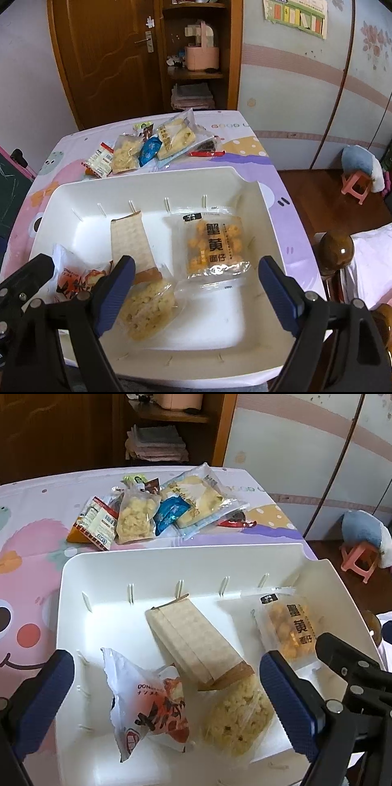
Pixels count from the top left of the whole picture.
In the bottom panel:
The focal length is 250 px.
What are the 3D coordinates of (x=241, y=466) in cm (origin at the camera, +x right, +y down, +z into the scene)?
(21.7, -54.4, 100.4)

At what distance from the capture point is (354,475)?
1.210 m

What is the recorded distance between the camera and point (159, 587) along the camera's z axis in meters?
0.294

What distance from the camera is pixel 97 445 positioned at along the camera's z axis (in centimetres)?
124.9

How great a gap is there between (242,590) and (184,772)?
0.237m

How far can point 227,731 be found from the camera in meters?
0.206

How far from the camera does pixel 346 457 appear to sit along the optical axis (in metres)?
1.085

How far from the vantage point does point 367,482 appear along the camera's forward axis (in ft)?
4.211

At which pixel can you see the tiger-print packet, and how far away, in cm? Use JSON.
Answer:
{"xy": [149, 708], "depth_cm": 16.9}

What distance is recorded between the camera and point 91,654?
0.252 m

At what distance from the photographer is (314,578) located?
312mm

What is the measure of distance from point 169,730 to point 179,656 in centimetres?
8.0

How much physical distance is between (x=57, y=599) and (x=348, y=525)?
1646mm

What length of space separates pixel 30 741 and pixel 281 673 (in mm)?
96

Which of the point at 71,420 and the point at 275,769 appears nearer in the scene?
the point at 275,769

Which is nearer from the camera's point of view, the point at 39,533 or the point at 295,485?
the point at 39,533

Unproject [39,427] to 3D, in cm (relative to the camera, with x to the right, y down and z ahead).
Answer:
(-86.9, -95.0, 100.0)

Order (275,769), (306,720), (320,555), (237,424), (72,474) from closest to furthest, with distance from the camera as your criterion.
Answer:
(306,720) → (275,769) → (72,474) → (237,424) → (320,555)
